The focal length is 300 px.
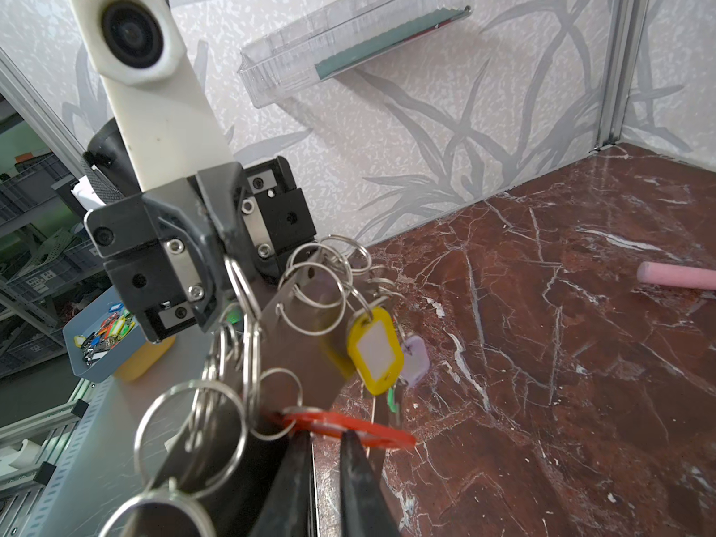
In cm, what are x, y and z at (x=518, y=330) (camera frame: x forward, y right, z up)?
(45.0, 21.8, -8.1)

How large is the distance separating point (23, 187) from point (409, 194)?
7.323ft

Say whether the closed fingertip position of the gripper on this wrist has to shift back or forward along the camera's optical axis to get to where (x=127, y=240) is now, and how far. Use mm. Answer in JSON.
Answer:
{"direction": "forward", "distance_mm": 31}

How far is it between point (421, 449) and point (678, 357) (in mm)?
295

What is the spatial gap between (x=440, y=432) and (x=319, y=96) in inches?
22.24

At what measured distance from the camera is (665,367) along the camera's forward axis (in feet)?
1.226

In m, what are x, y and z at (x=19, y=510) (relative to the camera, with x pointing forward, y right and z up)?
(0.458, -0.597, -0.401)

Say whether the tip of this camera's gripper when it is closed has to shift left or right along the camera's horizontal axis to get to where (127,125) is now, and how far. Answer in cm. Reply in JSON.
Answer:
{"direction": "left", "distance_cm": 9.0}

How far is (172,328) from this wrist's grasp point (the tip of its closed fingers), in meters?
0.104

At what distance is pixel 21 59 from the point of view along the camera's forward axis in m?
0.448

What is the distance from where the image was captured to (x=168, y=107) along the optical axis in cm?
13.0

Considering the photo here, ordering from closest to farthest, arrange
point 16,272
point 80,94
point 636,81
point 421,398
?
1. point 421,398
2. point 80,94
3. point 636,81
4. point 16,272

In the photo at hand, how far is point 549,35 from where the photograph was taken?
60.9 centimetres

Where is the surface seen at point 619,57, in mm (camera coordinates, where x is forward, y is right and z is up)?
(631, 478, 367)

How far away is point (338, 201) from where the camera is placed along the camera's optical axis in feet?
2.332

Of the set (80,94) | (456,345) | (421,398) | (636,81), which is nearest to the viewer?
(421,398)

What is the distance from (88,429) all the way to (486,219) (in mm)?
885

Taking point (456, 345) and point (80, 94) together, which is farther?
point (80, 94)

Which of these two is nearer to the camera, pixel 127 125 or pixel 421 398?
pixel 127 125

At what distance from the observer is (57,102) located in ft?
1.611

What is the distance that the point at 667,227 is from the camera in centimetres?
50.2

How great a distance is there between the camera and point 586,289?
0.466 meters

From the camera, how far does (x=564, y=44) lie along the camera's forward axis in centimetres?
62.3

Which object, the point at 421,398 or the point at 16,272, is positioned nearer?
the point at 421,398

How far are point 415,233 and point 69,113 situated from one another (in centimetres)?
70.9

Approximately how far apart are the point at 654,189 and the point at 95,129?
991 millimetres

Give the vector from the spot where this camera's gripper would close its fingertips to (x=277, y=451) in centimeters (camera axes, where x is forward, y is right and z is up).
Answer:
(-1.1, -1.0, 0.3)
